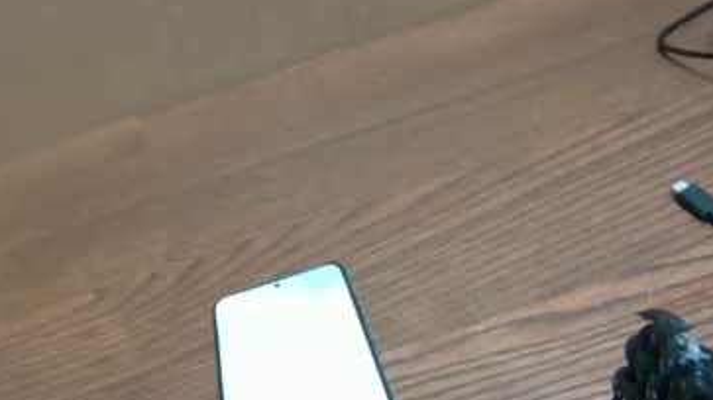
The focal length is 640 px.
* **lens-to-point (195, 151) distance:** 514 millimeters.
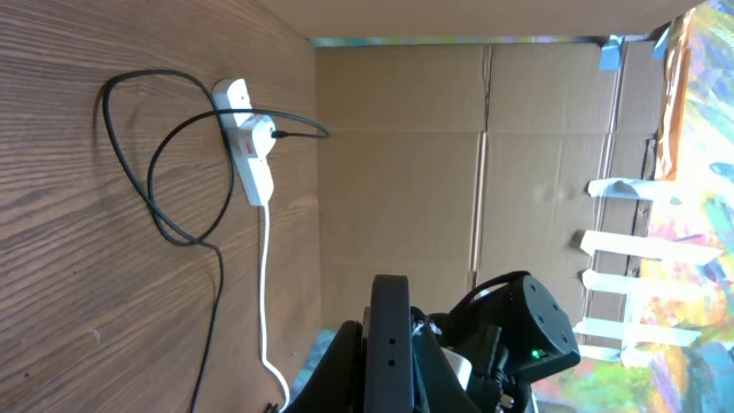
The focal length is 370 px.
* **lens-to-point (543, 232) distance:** 994 millimeters.
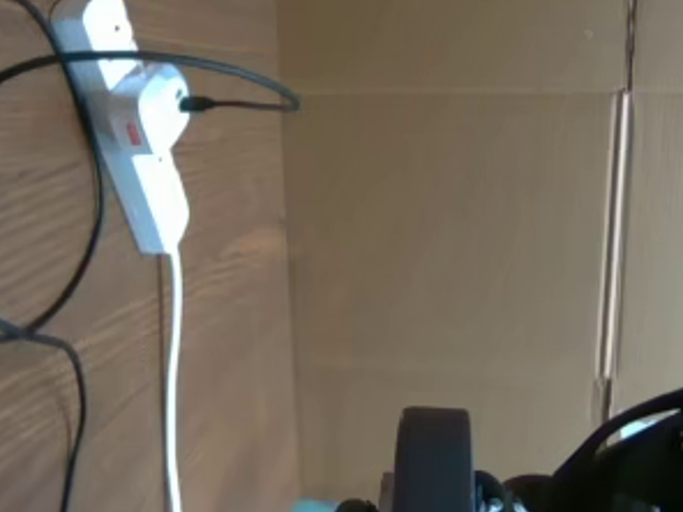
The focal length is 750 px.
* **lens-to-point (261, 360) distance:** 951 millimeters.
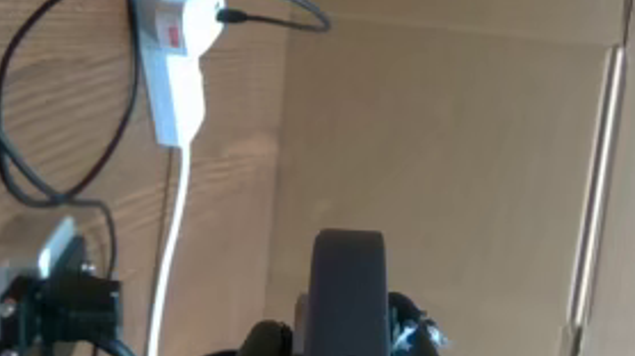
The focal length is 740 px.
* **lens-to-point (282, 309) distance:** 1138 millimeters.
